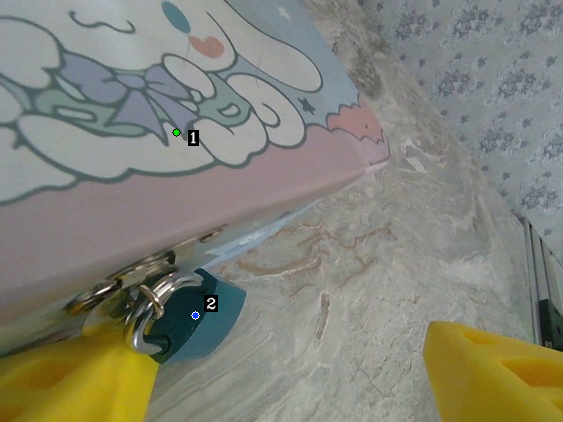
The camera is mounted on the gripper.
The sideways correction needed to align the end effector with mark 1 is 2.0 cm left.
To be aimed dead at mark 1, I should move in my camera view up.
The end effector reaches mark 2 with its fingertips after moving 2.4 cm left, 0.8 cm up and 0.0 cm back.
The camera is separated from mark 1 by 6.2 cm.
